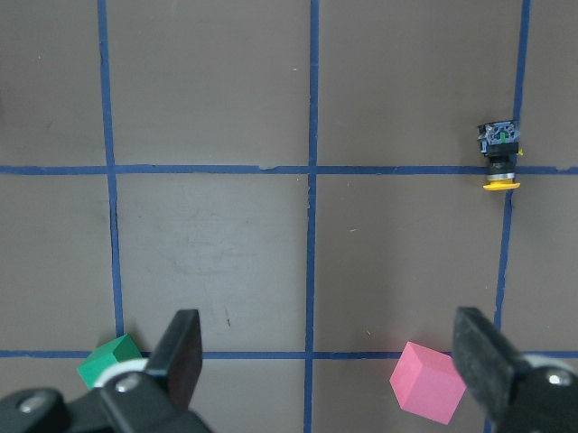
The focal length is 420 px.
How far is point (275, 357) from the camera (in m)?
0.538
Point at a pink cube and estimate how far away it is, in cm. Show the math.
Position in the image: (426, 382)
Opposite edges: (394, 370), (462, 396)
Span in the image = √((462 − 394)² + (396 − 370)²) = 73 px
Physical span ≈ 8.2 cm
Distance from the camera = focal length × physical span ÷ span in the image = 420 × 8.2 ÷ 73 = 47.2 cm
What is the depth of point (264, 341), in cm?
53.5
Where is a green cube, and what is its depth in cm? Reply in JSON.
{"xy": [121, 349], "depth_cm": 50.1}
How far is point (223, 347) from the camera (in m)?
0.535
